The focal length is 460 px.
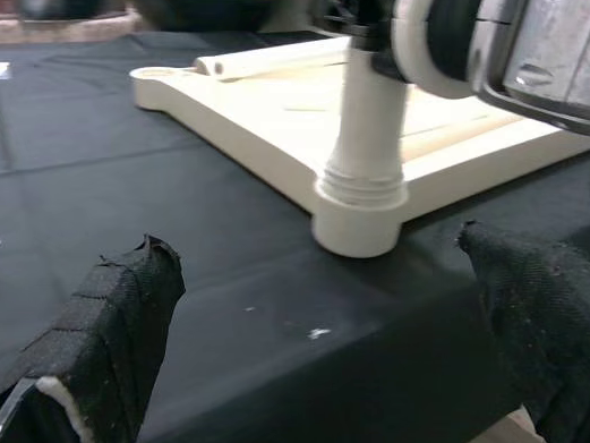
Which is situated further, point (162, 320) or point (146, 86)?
point (146, 86)

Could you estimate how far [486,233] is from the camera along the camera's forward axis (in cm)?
10.0

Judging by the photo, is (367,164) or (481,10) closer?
(481,10)

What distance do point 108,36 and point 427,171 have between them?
3.576ft

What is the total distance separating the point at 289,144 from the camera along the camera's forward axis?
340mm

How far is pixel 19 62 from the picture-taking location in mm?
652

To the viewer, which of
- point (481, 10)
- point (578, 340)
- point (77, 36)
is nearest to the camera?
point (578, 340)

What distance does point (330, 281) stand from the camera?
266mm

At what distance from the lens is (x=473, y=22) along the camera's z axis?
0.155 metres

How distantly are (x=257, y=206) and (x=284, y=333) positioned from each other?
125 mm

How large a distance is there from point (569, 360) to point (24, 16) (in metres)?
1.258

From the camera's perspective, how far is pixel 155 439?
0.585ft

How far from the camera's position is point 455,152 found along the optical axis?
31.8 centimetres

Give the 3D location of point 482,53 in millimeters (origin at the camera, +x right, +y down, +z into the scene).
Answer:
(59, -53, 142)

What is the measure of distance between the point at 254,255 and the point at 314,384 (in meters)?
0.096

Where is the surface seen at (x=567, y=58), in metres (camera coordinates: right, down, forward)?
(0.071, -0.043, 0.119)

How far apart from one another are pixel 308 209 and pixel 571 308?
25.7 centimetres

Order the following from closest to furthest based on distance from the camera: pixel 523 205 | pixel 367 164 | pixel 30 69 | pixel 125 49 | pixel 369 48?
pixel 369 48
pixel 367 164
pixel 523 205
pixel 30 69
pixel 125 49

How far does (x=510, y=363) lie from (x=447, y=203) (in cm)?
24.8

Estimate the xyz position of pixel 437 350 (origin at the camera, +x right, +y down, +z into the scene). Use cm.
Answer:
(7.7, 6.9, 24.8)

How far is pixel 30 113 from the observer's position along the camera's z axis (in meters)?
0.470

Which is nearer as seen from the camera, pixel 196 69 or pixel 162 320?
pixel 162 320

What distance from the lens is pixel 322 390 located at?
0.212 meters
